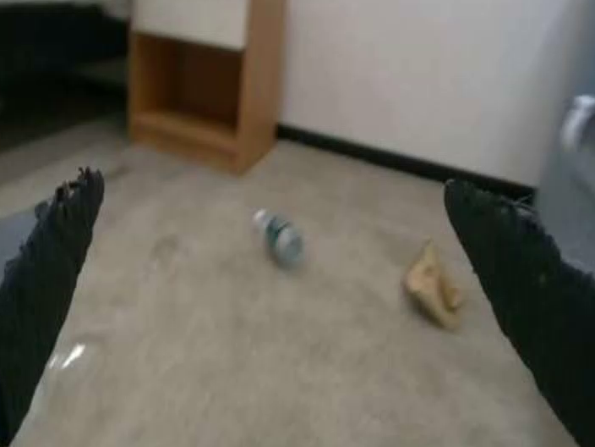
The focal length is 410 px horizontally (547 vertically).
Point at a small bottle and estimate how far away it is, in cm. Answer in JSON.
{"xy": [284, 242], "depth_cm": 83.4}
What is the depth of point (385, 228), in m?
1.057
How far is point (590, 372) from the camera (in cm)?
7.6
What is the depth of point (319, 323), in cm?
72.8
